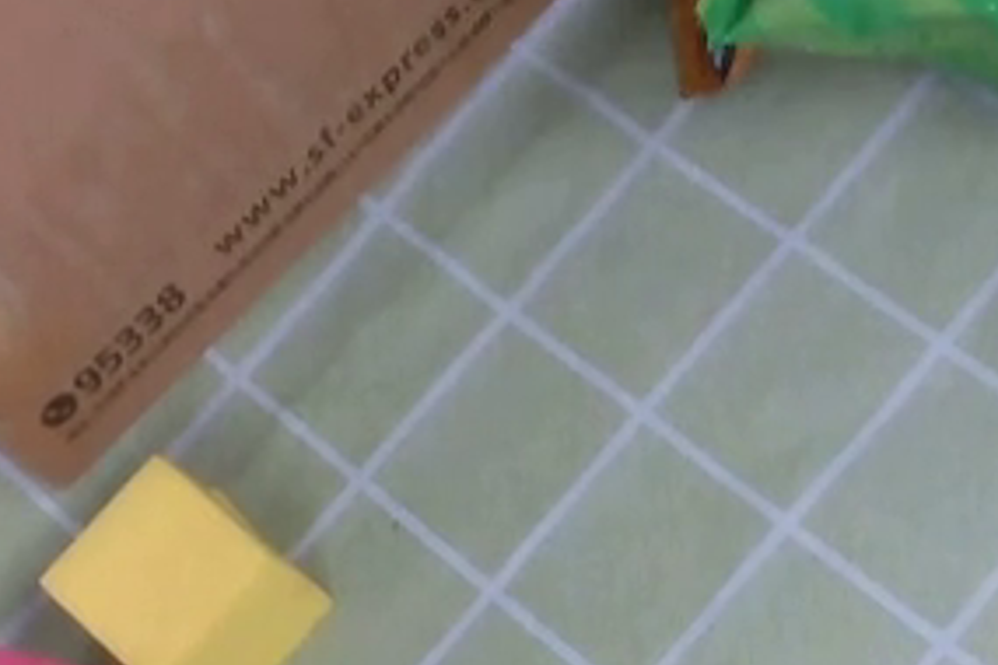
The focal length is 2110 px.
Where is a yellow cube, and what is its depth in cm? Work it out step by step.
Pixel: (173, 582)
Edge pixels: (122, 664), (246, 530)
Size in the image = √((246 − 122)² + (664 − 530)²) = 183 px
Physical size ≈ 3.5 cm
Distance from the camera = focal length × physical size / size in the image = 2110 × 3.5 / 183 = 40.4 cm
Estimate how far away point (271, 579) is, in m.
0.414
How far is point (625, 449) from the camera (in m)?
0.437
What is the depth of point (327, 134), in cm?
43.8
